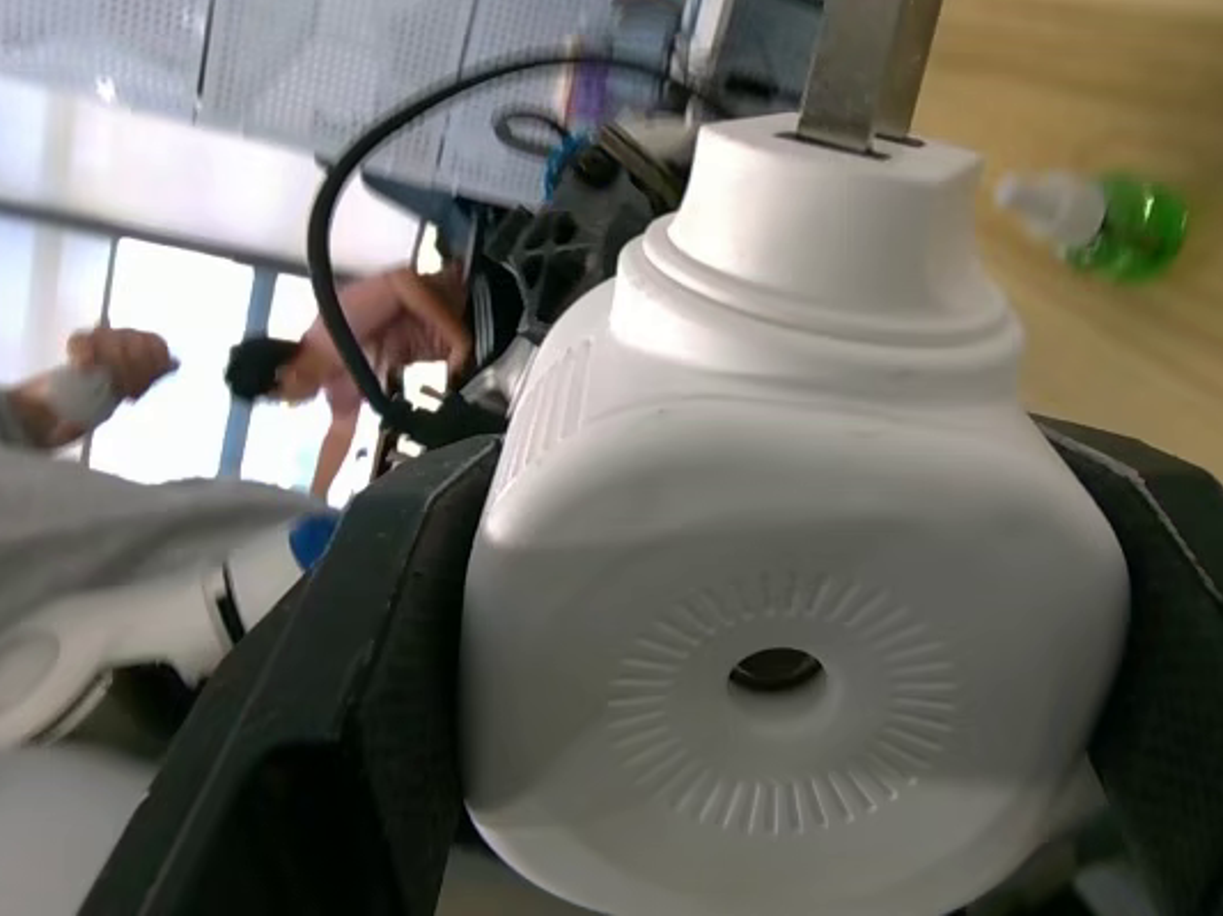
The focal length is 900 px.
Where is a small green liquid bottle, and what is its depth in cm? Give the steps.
Location: (1118, 226)
Edge pixels: (1072, 264), (1105, 173)
Apparent size = sqrt((1105 - 1072)^2 + (264 - 173)^2) = 97 px
Physical size ≈ 4.6 cm
Depth = focal length * physical size / apparent size = 900 * 4.6 / 97 = 42.7 cm
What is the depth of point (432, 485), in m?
0.08
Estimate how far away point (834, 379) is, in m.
0.07
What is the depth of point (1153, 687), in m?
0.07
